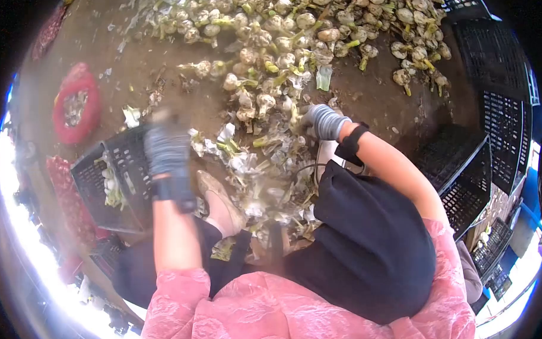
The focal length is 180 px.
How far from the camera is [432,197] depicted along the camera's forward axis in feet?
0.661

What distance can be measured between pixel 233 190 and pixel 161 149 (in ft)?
1.128

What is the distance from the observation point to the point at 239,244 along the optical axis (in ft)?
1.218

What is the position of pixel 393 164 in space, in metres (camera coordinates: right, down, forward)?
(0.214, -0.011, 0.268)

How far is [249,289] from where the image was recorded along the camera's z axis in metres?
0.237

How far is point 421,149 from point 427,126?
8.8 centimetres

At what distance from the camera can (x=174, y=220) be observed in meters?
0.260

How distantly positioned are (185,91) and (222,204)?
35.5cm

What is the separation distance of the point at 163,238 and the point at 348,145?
375 millimetres

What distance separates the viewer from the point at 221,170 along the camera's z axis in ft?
1.779

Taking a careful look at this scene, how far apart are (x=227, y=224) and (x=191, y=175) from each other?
0.196 m

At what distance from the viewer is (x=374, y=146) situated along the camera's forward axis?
0.293 meters

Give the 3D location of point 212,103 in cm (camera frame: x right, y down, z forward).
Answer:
(-17.0, -19.1, 48.5)

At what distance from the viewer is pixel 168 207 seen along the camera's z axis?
25.6cm

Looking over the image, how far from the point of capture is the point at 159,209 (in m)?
0.252

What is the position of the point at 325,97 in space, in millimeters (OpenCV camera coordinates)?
(145, -195, 452)

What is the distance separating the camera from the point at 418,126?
45.0cm
